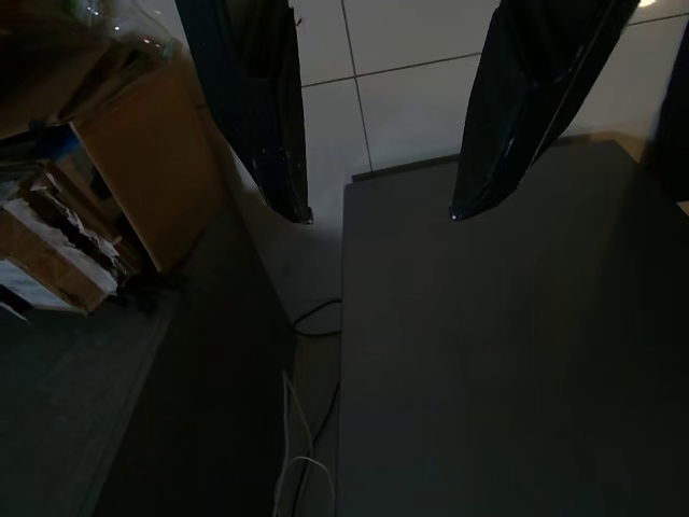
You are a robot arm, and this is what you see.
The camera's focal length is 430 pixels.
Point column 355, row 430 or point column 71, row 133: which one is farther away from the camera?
point column 71, row 133
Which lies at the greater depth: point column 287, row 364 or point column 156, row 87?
point column 287, row 364
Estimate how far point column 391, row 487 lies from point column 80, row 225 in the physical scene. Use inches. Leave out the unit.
19.1
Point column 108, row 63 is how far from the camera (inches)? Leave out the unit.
24.0
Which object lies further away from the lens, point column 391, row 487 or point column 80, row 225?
point column 80, row 225
